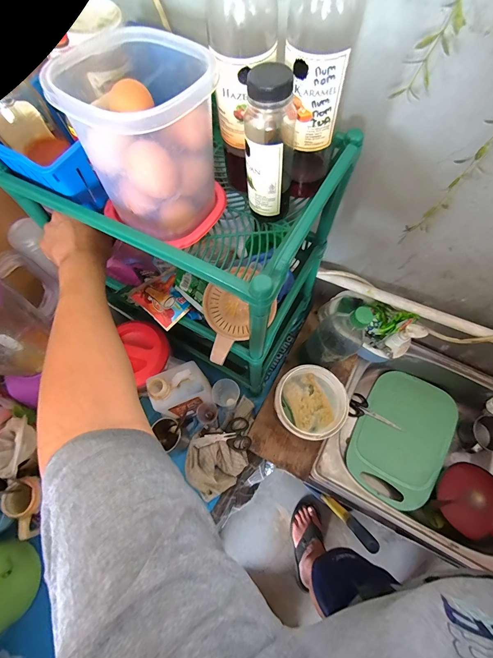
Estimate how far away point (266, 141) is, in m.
0.307
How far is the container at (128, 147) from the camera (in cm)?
33.4
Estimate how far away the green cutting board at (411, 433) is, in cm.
79.1
